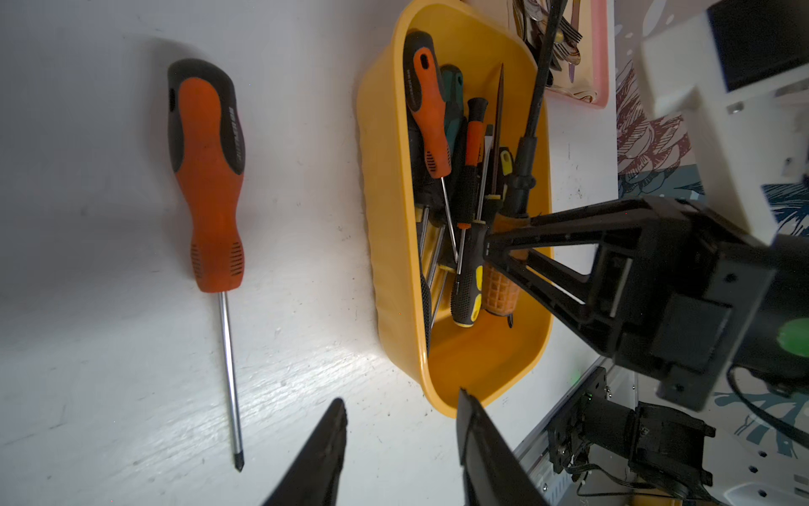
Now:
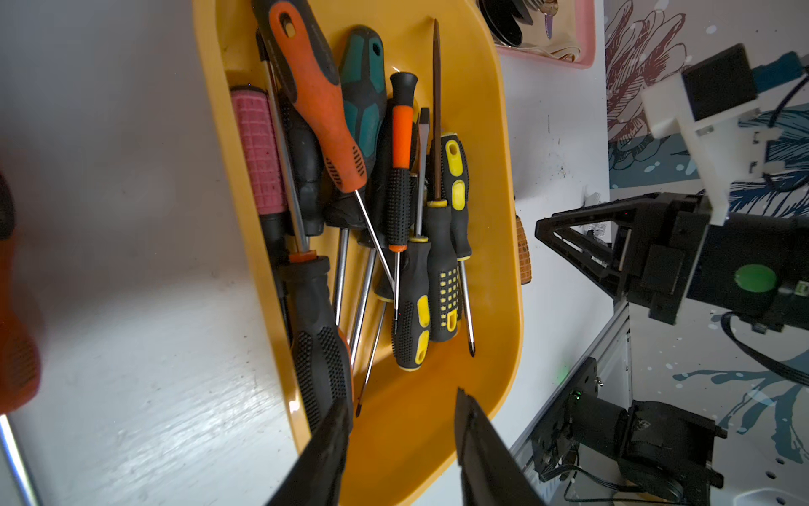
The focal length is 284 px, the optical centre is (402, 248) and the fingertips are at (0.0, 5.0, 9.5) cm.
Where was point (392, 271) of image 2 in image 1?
[457, 244]
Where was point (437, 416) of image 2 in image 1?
[478, 371]
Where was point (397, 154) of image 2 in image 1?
[470, 156]
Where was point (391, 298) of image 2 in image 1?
[453, 267]
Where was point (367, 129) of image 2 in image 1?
[450, 135]
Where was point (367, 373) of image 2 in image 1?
[431, 327]
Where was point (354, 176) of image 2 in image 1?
[445, 167]
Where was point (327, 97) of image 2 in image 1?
[437, 110]
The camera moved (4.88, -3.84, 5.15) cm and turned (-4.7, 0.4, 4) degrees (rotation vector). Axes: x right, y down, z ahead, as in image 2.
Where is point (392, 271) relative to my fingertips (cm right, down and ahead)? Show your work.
Match in image 1: (457, 244)
Lens distortion: small
Without the rotation = (457, 244) rotated by (4.7, -0.4, -4) degrees = (454, 217)
Shift in x = 454 − 392 = 62 px
Pixels from centre = 454 − 402 = 52 px
Depth = (focal length × move right − pixels from centre × move ahead) / shift = (284 × 4.88 − 52 × 5.15) / 62 = (1385.92 − 267.8) / 62 = 1118.12 / 62 = 18.0 cm
Right of the camera = (x − centre x) × depth / focal length = (392 − 402) × 18.0 / 284 = -0.6 cm
Down from the camera = (y − centre y) × depth / focal length = (271 − 248) × 18.0 / 284 = 1.5 cm
Offset = (right, down, depth) − fingertips = (-0.6, 1.5, 18.0) − (0.0, 5.0, 9.5) = (-0.6, -3.5, 8.5) cm
Between the fingers? no
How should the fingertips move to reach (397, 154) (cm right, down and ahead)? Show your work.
Match in image 1: (470, 156)
Lens distortion: small
Without the rotation = (470, 156) rotated by (4.7, -0.4, -4) degrees = (462, 125)
Shift in x = 462 − 397 = 65 px
Pixels from centre = 462 − 402 = 60 px
Depth = (focal length × move right − pixels from centre × move ahead) / shift = (284 × 4.88 − 60 × 5.15) / 65 = (1385.92 − 309) / 65 = 1076.92 / 65 = 16.6 cm
Right of the camera ≈ -0.3 cm
Down from the camera ≈ -5.1 cm
Offset = (right, down, depth) − fingertips = (-0.3, -5.1, 16.6) − (0.0, 5.0, 9.5) = (-0.3, -10.1, 7.1) cm
Between the fingers? no
